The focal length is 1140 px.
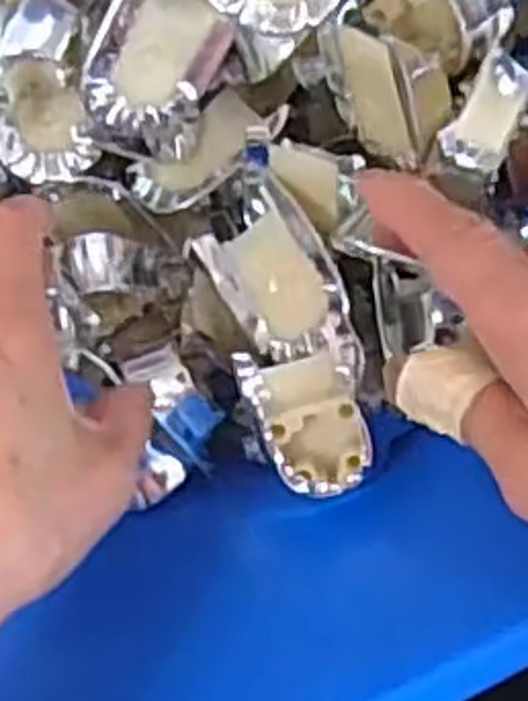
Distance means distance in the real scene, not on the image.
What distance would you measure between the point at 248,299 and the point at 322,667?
0.117 metres

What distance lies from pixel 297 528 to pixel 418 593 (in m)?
0.050

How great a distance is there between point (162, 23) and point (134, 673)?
189mm

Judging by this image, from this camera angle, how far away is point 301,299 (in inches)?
14.17

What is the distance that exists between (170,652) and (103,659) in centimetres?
2.1

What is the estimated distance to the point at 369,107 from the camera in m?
0.340

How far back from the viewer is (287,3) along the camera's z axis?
30.2 centimetres

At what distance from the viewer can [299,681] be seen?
32.0 cm

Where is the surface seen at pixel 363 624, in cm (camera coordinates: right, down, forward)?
(2.7, 7.7, 32.5)

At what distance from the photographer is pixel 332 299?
35.2 centimetres

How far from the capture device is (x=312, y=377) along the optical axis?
352 mm

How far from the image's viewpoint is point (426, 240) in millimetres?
299

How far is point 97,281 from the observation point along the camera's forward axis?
0.383 metres

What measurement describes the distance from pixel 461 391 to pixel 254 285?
0.292 feet

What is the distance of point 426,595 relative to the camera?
32.1 cm

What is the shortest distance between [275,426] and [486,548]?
0.070 metres

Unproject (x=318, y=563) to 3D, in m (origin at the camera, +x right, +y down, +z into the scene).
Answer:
(0.016, 0.064, 0.347)

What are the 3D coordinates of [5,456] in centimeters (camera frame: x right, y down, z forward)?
(-6.6, 2.7, 28.9)
